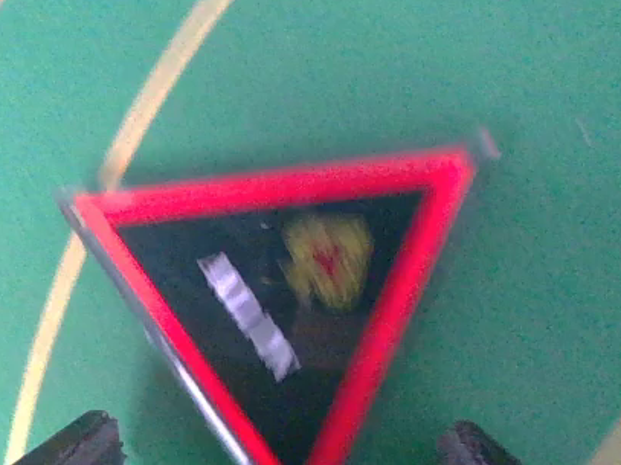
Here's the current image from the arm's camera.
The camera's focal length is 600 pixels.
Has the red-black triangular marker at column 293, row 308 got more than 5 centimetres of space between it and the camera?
Yes.
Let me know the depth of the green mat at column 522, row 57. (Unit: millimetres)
96 millimetres.
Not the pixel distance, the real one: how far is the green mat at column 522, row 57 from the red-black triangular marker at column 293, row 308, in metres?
0.053 metres.
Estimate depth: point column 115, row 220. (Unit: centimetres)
9.1 centimetres.
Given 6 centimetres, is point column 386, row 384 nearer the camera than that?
No.
